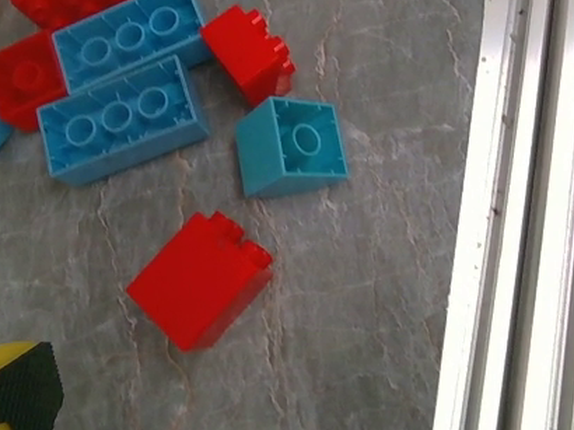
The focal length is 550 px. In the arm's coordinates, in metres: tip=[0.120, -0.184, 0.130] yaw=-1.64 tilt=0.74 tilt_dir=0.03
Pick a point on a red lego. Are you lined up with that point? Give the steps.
Red lego: pixel (200, 279)
Spot straight below the gripper: (356, 343)
Error right in the image ≈ -0.054 m
Error up in the image ≈ 0.023 m
Image right, in the arm's axes = (cos(yaw), sin(yaw)) = (cos(-1.64), sin(-1.64)) = (-0.069, -0.998)
Image up, in the arm's axes = (-sin(yaw), cos(yaw)) = (0.998, -0.069)
Move = error right * image right + error up * image up = -0.054 * (-0.069, -0.998) + 0.023 * (0.998, -0.069) = (0.027, 0.052) m
Target = tip + move = (0.120, -0.184) + (0.027, 0.052) = (0.147, -0.132) m
Length of the move = sqrt(0.027^2 + 0.052^2) = 0.059 m
Lined up (within 0.02 m)? 0.059 >= 0.02, so no
